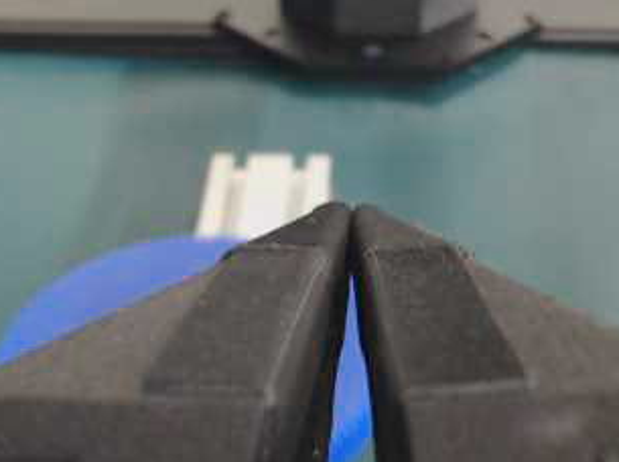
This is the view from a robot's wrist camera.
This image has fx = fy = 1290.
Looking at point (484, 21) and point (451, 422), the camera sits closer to point (451, 422).
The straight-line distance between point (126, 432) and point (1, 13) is 34 in.
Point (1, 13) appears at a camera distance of 36 in.
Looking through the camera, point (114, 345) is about 4 in away.
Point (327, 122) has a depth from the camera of 31 in.
